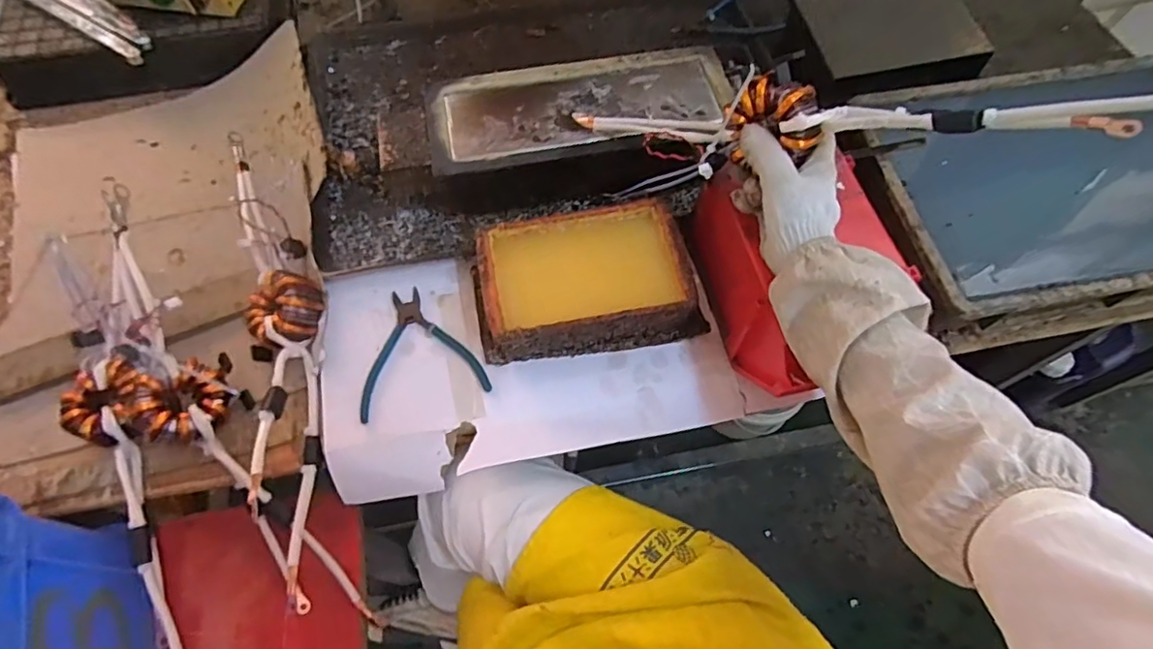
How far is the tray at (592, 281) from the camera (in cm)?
59.8
